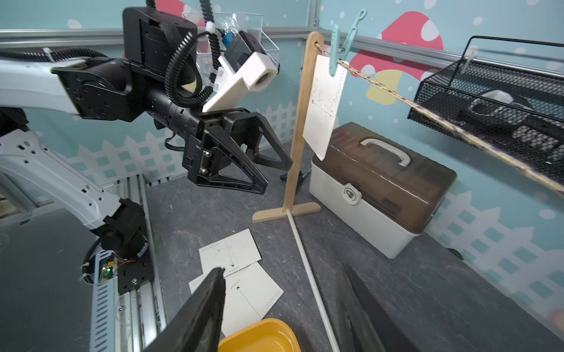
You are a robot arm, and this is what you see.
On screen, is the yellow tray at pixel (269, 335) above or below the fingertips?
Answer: The yellow tray at pixel (269, 335) appears below the fingertips in the photo.
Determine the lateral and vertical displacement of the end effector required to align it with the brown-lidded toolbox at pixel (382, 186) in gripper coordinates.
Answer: You'd move 244mm right and 150mm down.
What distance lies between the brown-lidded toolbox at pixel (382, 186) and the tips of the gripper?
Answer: It's 444mm.
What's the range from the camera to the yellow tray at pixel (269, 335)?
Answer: 393mm from the camera.
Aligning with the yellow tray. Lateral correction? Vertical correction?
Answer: 18mm left and 363mm down.
